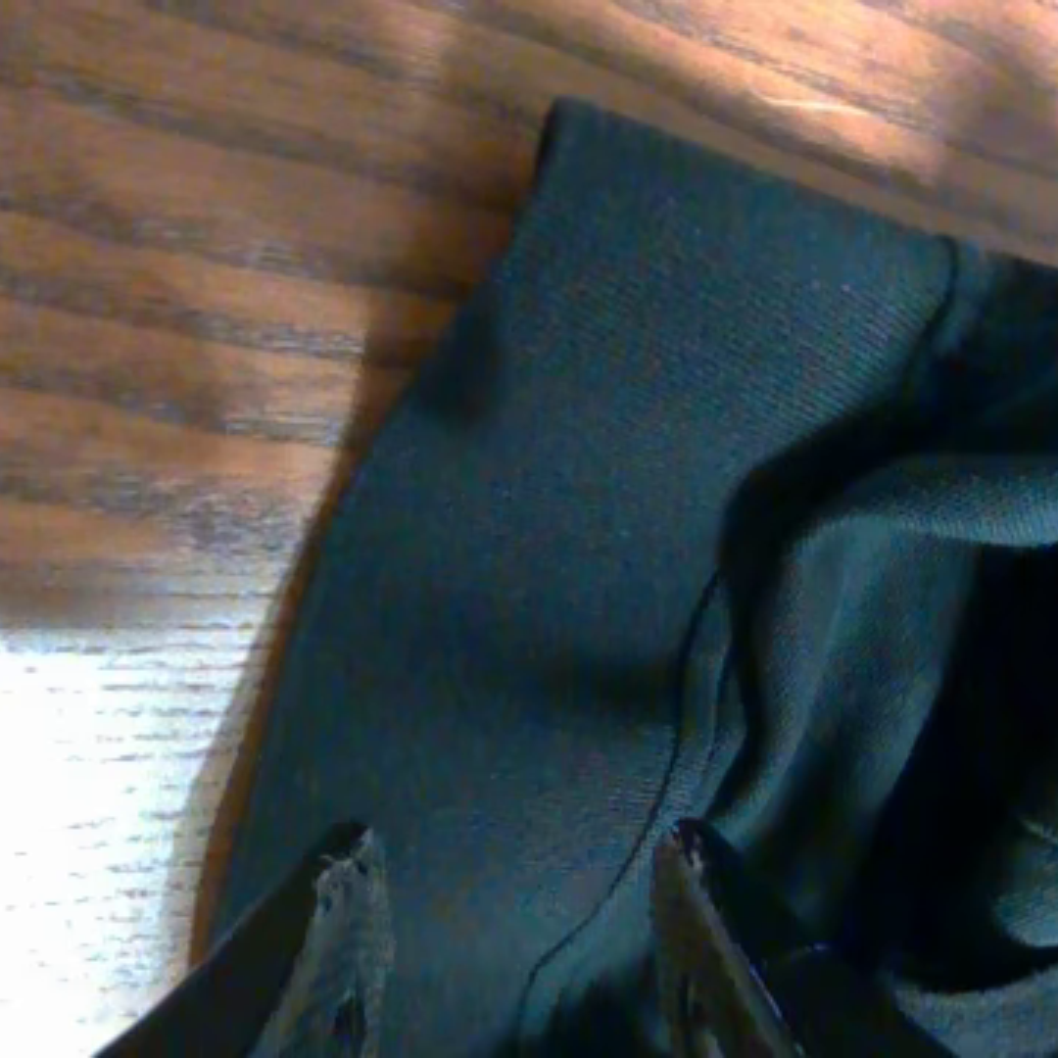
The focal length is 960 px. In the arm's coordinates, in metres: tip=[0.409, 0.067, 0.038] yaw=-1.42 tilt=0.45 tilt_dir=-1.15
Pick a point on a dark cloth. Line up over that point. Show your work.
Dark cloth: at (883, 545)
Spot straight below the gripper: (383, 678)
Error right in the image ≈ 0.070 m
Error up in the image ≈ 0.015 m
Image right, in the arm's axes = (cos(yaw), sin(yaw)) = (cos(-1.42), sin(-1.42)) = (0.150, -0.989)
Image up, in the arm's axes = (-sin(yaw), cos(yaw)) = (0.989, 0.150)
Move = error right × image right + error up × image up = 0.070 × (0.150, -0.989) + 0.015 × (0.989, 0.150) = (0.025, -0.067) m
Goal = tip + move = (0.409, 0.067) + (0.025, -0.067) = (0.434, 0.000) m
Distance to move = √(0.025² + (-0.067)²) = 0.072 m
Lined up already (within 0.02 m)? 0.072 ≥ 0.02, so no
